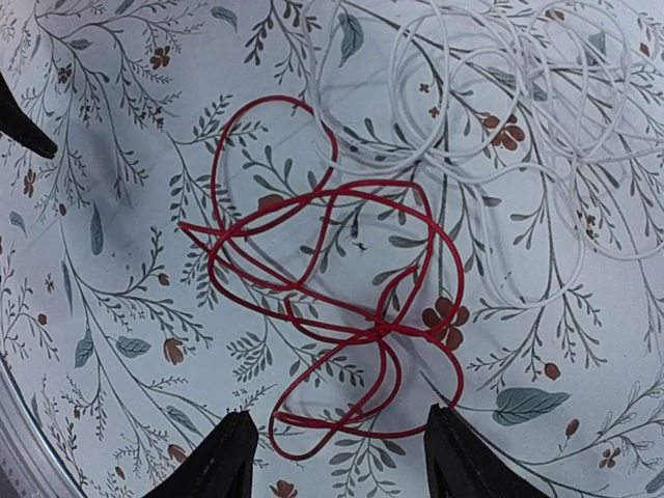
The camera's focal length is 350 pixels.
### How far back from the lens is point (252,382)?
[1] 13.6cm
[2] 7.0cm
[1] 13.6cm

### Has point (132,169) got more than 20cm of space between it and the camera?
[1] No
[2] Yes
[1] No

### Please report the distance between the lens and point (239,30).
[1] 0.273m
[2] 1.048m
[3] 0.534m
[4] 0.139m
[4] 0.139m

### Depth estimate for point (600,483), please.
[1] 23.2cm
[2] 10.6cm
[2] 10.6cm

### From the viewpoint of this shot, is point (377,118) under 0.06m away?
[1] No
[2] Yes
[1] No

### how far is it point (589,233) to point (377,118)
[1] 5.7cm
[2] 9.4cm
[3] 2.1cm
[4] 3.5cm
[2] 9.4cm

